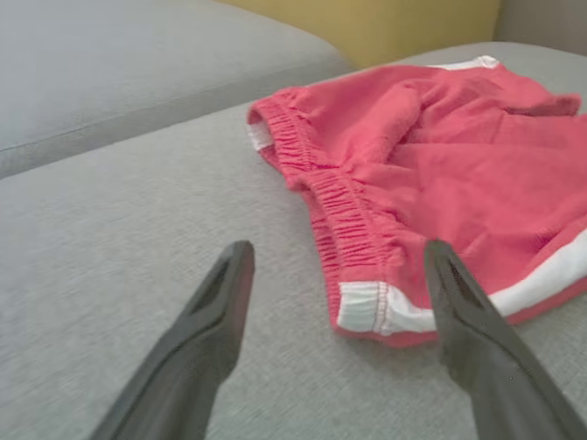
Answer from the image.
- nearer to lens (point [257, 423] / point [584, 188]): Point [257, 423].
- depth at point [268, 317]: 18.8 centimetres.
- less depth (point [126, 214] vs point [106, 279]): Point [106, 279].
- distance camera to point [170, 255]: 22.3 centimetres.
- depth reading for point [276, 195]: 25.9 centimetres.
